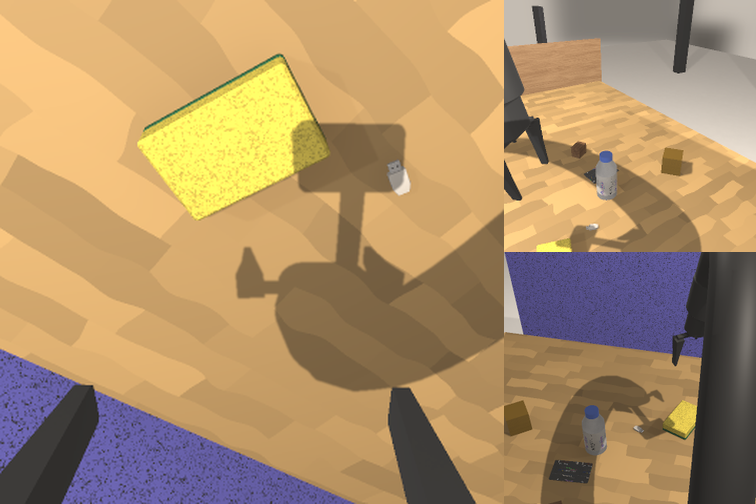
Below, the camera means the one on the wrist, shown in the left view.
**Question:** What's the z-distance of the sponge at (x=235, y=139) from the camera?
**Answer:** roughly 26.9 cm

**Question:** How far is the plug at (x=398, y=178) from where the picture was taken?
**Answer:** roughly 30.6 cm

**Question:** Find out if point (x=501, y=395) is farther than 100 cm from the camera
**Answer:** no

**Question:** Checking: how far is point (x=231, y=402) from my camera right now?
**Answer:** roughly 45.5 cm

